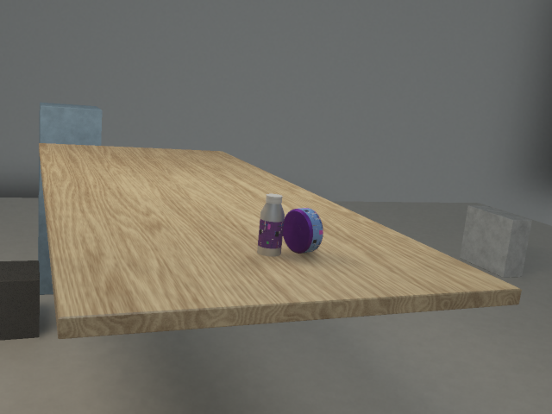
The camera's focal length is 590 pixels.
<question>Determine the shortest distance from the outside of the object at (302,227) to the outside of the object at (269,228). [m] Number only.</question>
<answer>0.023</answer>
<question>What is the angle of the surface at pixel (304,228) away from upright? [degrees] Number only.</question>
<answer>1</answer>
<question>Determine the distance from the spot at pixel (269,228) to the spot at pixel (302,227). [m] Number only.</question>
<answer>0.066</answer>
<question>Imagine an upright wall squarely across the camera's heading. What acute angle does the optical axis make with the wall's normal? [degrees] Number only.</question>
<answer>12</answer>
